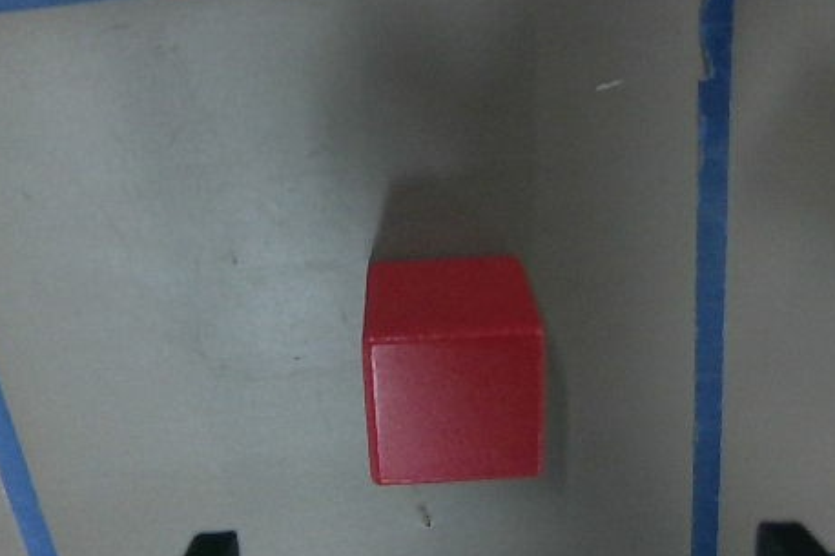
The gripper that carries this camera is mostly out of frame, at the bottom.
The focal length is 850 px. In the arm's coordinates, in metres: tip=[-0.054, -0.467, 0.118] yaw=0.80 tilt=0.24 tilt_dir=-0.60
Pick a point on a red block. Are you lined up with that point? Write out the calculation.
Red block: pixel (453, 370)
Where the gripper would land: (463, 376)
Offset right in the picture ≈ -0.002 m
Offset up in the picture ≈ 0.002 m
Picture right, in the arm's axes = (cos(yaw), sin(yaw)) = (cos(0.80), sin(0.80)) = (0.697, 0.717)
Picture up, in the arm's axes = (-sin(yaw), cos(yaw)) = (-0.717, 0.697)
Move = offset right · picture right + offset up · picture up = -0.002 · (0.697, 0.717) + 0.002 · (-0.717, 0.697) = (-0.003, 0.000) m
Goal = tip + move = (-0.054, -0.467) + (-0.003, 0.000) = (-0.057, -0.467) m
Length of the move = √((-0.003)² + 0.000²) = 0.003 m
Lined up (within 0.02 m)? 0.003 < 0.02, so yes
